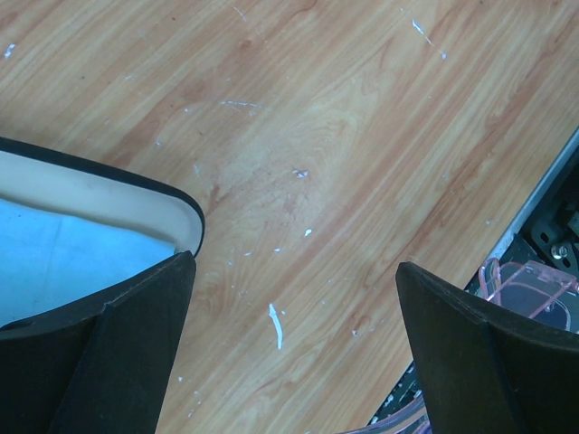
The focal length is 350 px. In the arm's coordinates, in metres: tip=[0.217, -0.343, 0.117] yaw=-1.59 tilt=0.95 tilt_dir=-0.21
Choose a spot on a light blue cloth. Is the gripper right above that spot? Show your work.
Light blue cloth: pixel (59, 258)
Going straight down, the gripper lands at: (256, 252)
Gap right in the image ≈ -0.119 m
Gap up in the image ≈ -0.004 m
Image right, in the arm's axes = (cos(yaw), sin(yaw)) = (cos(-1.59), sin(-1.59)) = (-0.019, -1.000)
Image up, in the arm's axes = (-sin(yaw), cos(yaw)) = (1.000, -0.019)
Move = gap right * image right + gap up * image up = -0.119 * (-0.019, -1.000) + (-0.004) * (1.000, -0.019) = (-0.002, 0.119) m
New position = tip + move = (0.217, -0.343) + (-0.002, 0.119) = (0.215, -0.224) m
Length of the move = sqrt((-0.002)^2 + 0.119^2) = 0.119 m
Lined up (within 0.02 m)? 0.119 >= 0.02, so no
